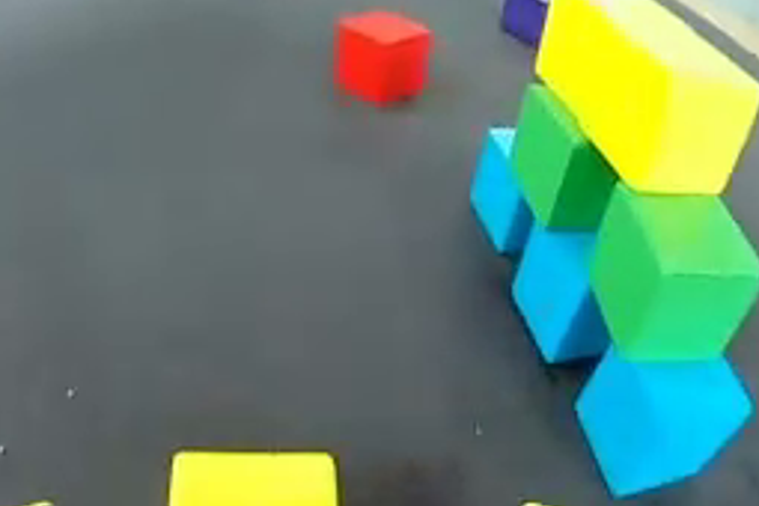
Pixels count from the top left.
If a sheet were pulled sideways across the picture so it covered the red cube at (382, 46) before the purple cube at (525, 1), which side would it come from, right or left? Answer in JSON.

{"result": "left"}

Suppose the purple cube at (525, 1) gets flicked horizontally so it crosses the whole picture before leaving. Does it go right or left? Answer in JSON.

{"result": "left"}

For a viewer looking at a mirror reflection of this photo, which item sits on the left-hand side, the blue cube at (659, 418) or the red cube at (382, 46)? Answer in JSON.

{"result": "the blue cube"}

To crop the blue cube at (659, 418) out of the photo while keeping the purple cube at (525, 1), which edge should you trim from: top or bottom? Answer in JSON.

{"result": "bottom"}

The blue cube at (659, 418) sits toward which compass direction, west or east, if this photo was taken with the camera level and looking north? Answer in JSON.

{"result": "east"}

